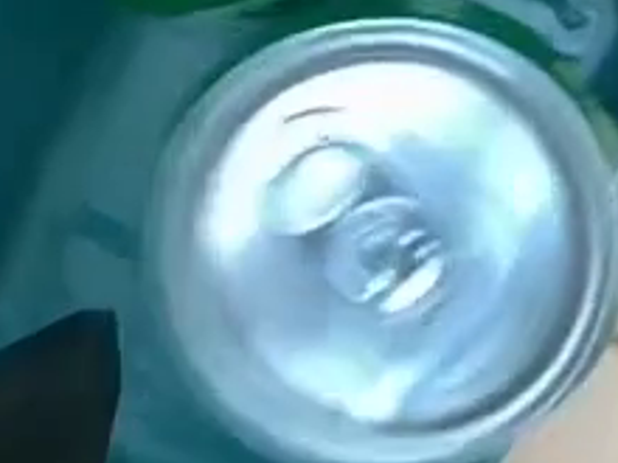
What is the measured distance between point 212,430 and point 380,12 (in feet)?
0.53

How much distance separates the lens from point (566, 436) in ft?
0.77

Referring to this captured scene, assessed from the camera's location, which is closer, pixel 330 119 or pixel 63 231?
pixel 330 119

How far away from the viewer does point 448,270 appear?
0.11 meters

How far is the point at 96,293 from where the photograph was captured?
24.6 centimetres

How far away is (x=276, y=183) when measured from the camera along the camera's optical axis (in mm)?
110

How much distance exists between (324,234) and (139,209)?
0.457 feet

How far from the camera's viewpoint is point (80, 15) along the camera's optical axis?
0.21 m

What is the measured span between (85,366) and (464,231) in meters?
0.05

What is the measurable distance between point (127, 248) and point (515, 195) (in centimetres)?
15.4

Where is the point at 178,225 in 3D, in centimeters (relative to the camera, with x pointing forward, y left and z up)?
(11.2, 1.6, 0.1)

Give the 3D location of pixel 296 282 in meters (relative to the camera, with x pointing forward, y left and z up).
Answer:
(0.112, 0.001, -0.006)

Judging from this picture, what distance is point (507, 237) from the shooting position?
0.11m

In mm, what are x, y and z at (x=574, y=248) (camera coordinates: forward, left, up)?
(108, -32, -2)

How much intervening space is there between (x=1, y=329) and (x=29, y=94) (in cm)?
7.1

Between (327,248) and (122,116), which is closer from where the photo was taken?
(327,248)

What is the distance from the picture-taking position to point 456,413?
0.368ft

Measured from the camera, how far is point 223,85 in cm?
11.1

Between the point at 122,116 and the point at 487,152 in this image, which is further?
the point at 122,116

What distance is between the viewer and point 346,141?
4.27 inches

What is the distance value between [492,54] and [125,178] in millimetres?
153
